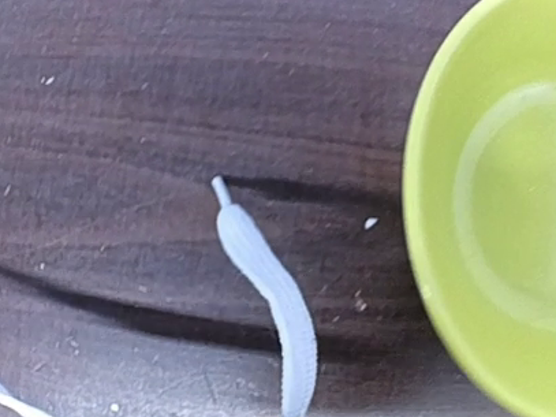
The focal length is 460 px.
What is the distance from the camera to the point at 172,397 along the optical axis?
146mm

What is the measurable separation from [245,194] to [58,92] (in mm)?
84

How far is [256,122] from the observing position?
14.9 cm

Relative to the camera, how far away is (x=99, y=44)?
0.521 feet

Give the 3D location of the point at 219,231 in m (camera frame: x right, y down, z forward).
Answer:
(-0.019, 0.007, 0.148)

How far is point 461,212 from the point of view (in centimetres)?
12.5

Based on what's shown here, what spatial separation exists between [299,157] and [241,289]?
1.79 inches

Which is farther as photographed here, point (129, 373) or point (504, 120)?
point (129, 373)

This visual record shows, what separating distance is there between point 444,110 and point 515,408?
0.222 feet

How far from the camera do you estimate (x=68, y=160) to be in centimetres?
15.7

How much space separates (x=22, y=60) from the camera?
0.163m

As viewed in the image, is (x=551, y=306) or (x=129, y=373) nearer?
(x=551, y=306)

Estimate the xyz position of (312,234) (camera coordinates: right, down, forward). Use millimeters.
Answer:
(11, 8, 144)

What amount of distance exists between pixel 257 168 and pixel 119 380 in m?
0.088

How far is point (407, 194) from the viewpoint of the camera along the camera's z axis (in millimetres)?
91

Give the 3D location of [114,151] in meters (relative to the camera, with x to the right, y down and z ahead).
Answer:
(-0.057, -0.020, 0.155)

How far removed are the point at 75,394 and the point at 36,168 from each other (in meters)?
0.085

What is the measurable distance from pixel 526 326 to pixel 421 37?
0.098m

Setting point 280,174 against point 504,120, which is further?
point 280,174

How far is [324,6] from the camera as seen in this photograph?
0.149 meters

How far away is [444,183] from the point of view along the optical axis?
105 millimetres
